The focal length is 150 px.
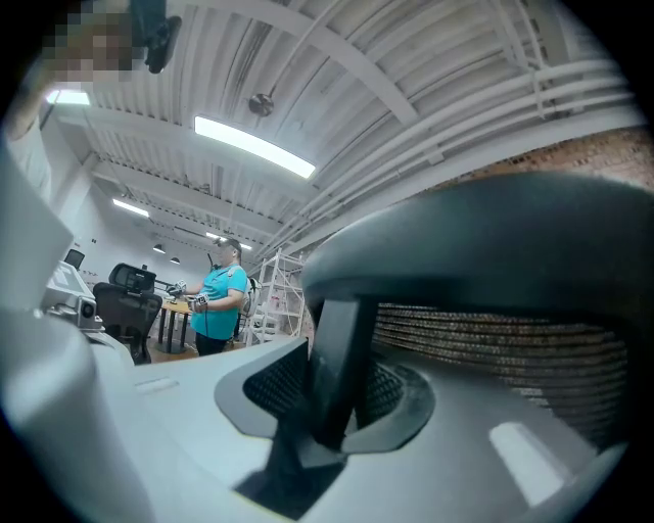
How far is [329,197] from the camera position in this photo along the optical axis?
6.925ft

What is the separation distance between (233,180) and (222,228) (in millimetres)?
2376

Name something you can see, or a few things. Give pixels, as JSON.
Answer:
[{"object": "backrest", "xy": [491, 327]}]

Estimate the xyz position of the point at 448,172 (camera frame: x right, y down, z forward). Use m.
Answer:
(1.114, -0.858, 1.115)

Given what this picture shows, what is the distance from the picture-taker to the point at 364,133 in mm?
1356

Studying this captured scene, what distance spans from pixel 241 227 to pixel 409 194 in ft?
13.036

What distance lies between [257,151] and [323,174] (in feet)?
3.504

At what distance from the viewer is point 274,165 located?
1.847 meters

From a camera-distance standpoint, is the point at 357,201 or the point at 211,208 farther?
the point at 211,208

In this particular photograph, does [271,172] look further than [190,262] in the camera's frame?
No

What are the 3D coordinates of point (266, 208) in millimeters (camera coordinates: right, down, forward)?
(-1301, -1128, 2970)

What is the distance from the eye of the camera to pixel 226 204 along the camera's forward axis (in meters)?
2.786

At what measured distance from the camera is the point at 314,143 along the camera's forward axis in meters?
1.554

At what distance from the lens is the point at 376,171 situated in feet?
4.521

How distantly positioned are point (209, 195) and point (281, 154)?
8.123ft

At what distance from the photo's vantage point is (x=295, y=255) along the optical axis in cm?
343.6

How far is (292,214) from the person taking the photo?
10.059 ft

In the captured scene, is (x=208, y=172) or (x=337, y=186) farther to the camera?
(x=208, y=172)
